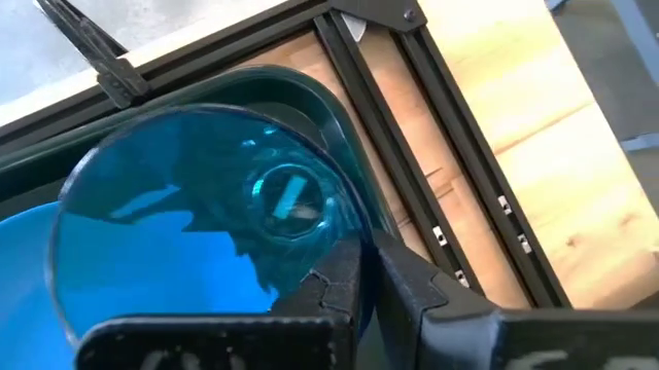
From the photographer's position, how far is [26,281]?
0.229 metres

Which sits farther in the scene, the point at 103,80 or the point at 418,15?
the point at 418,15

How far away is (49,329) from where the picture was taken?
233 millimetres

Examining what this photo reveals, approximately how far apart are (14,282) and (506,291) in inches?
13.95

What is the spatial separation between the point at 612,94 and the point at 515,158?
1.263m

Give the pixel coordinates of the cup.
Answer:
(197, 217)

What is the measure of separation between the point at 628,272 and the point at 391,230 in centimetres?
20.1

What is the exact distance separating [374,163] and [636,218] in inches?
8.89

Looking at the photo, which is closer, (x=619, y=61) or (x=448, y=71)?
(x=448, y=71)

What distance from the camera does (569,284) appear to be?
257 millimetres

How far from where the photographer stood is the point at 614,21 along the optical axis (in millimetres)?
1175

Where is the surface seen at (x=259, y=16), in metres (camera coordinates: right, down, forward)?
(-0.056, -0.129, 0.254)

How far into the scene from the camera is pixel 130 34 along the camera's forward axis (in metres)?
0.271

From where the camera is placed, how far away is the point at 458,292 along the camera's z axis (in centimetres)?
6.5

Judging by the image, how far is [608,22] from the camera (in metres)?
1.175

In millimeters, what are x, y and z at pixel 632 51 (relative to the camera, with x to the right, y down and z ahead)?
(1057, -475, 1172)

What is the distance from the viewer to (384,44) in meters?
0.263
